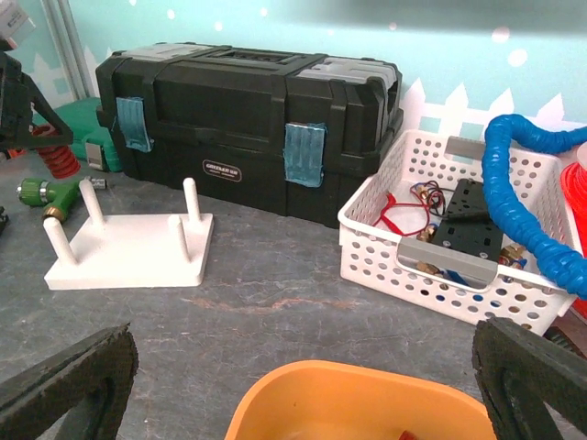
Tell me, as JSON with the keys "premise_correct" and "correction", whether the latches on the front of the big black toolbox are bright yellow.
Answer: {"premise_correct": false, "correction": "The latches on the front of the black toolbox are blue."}
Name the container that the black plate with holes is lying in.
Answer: The white basket
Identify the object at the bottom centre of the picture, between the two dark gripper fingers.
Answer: An orange bin
Camera distance of pixel column 104, row 198, in centimeters?
Answer: I'd say 51.3 centimeters.
